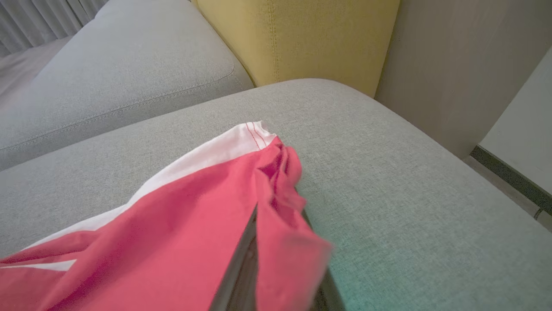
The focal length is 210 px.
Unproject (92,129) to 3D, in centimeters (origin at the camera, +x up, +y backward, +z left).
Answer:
(8.2, -39.1, 34.6)

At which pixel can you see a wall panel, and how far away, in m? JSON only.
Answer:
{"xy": [453, 65], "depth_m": 0.398}

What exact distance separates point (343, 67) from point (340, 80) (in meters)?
0.03

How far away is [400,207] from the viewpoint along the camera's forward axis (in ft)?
0.55

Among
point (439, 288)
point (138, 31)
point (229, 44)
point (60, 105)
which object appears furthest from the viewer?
point (138, 31)

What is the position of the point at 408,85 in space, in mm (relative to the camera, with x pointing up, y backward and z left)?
(208, -497, -314)

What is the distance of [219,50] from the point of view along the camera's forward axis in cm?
51.9

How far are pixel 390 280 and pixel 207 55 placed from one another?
1.799 feet

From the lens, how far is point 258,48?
17.10 inches

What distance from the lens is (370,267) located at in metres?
0.14

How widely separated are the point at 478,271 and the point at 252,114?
0.26 m

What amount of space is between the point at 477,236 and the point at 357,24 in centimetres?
41.0

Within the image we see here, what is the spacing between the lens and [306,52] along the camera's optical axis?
403 millimetres

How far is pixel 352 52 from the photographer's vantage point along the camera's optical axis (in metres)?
0.43

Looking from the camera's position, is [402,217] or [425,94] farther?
[425,94]

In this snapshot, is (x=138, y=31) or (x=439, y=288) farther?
(x=138, y=31)

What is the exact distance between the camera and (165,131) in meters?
0.26

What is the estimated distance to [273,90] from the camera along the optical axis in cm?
32.1
